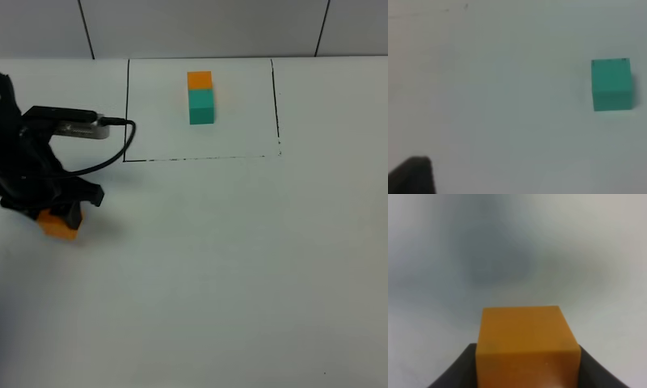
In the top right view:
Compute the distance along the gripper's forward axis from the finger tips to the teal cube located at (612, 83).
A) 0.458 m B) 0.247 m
B) 0.247 m
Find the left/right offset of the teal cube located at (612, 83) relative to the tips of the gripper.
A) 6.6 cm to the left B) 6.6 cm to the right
B) 6.6 cm to the right
